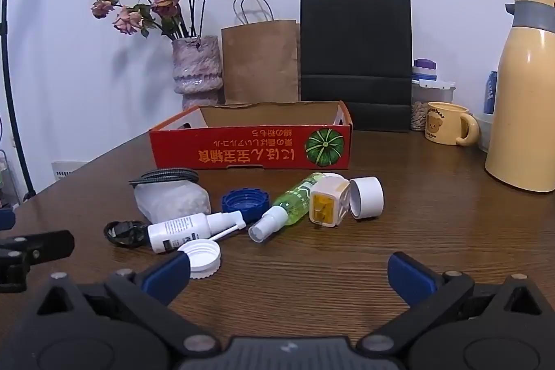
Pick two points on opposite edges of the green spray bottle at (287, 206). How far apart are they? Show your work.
Real size ≈ 3.2 cm
Endpoints: (279, 196), (298, 220)
Size in the image = sqrt((298 - 279)^2 + (220 - 196)^2) = 31 px
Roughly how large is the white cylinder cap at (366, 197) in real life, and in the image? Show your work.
Real size ≈ 4.3 cm
Endpoints: (366, 177), (366, 217)
Size in the image = 217 - 177 = 40 px
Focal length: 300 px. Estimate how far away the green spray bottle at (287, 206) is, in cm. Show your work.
Depth = focal length * real size / size in the image = 300 * 3.2 / 31 = 31.0 cm
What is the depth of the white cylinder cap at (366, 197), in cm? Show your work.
Depth = focal length * real size / size in the image = 300 * 4.3 / 40 = 32.2 cm
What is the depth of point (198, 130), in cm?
45.7
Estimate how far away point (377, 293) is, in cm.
22.7
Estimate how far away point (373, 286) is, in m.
0.23
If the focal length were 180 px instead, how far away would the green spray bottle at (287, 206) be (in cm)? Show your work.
Depth = focal length * real size / size in the image = 180 * 3.2 / 31 = 18.6 cm
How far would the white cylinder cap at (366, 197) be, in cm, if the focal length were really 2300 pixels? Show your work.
Depth = focal length * real size / size in the image = 2300 * 4.3 / 40 = 247.2 cm
